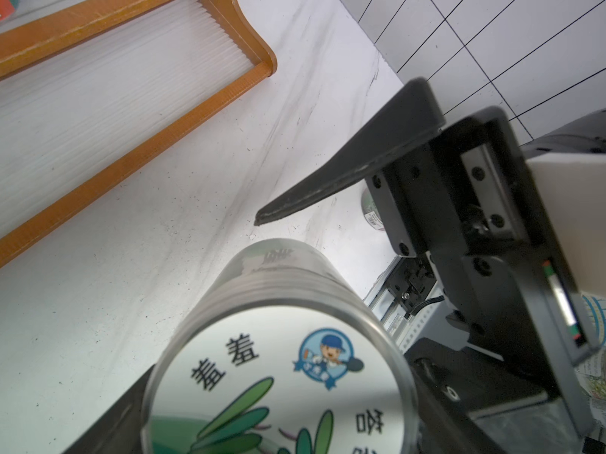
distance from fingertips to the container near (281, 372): 3.2 cm
